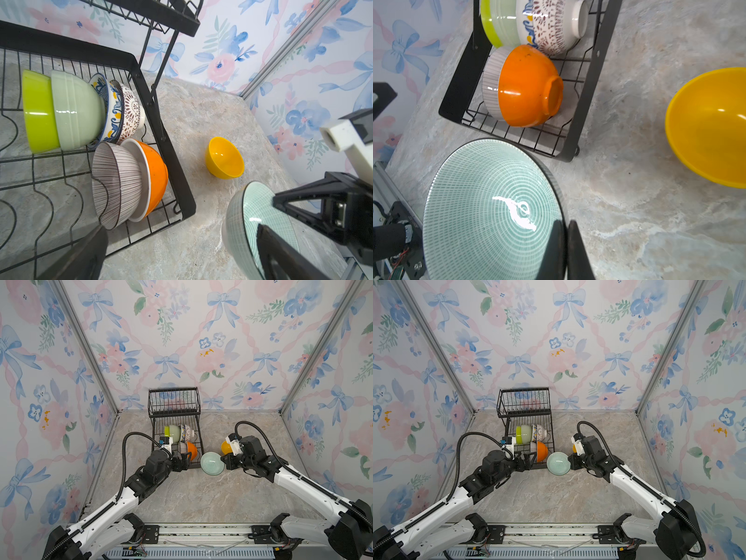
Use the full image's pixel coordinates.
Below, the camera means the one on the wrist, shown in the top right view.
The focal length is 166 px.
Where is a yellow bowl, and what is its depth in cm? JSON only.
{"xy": [741, 128], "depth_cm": 19.3}
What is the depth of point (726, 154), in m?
0.194
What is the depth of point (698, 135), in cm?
21.5
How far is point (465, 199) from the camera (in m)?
0.132
